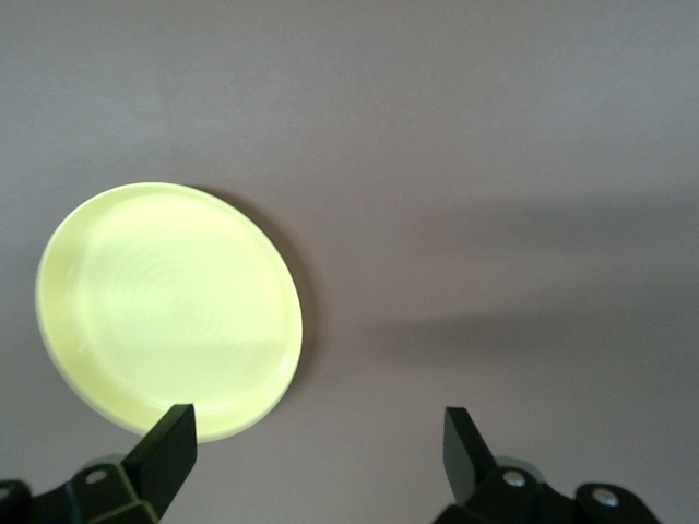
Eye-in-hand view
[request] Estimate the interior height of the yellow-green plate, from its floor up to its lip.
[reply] 1.3 cm
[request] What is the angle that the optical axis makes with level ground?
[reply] 75°
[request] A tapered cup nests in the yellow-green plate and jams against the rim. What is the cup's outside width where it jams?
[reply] 17.8 cm
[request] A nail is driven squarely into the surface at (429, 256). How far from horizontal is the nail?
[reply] 90°
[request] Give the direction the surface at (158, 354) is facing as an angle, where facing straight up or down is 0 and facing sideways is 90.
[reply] 1°
